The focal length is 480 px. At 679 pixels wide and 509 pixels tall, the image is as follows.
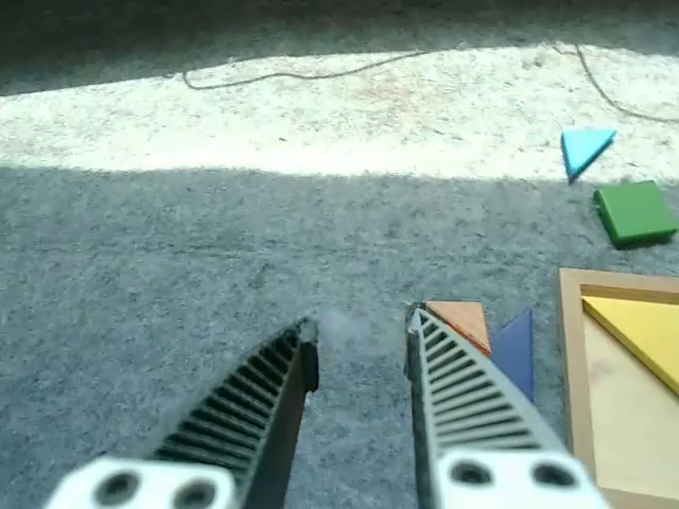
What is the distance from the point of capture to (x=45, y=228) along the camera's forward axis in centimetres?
33.6

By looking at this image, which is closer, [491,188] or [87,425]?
[87,425]

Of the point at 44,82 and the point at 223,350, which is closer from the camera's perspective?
the point at 223,350

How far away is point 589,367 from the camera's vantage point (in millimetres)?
257

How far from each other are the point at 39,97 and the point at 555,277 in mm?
416

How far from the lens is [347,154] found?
1.107 ft

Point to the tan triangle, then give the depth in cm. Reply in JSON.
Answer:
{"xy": [462, 318], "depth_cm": 27.2}

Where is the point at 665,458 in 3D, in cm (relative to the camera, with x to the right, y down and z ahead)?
(16.0, 10.0, 23.4)

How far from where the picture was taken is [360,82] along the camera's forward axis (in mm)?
366

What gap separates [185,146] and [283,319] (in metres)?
0.160

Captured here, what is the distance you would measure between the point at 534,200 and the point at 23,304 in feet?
1.097

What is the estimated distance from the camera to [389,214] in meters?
0.313

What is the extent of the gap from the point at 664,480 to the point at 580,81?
0.859ft

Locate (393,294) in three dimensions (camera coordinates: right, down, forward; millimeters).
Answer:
(32, 23, 288)

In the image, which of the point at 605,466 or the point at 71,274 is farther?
the point at 71,274

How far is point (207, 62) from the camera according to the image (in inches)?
15.47

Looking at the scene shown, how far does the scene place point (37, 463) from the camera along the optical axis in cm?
26.3

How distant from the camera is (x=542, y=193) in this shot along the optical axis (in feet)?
1.016
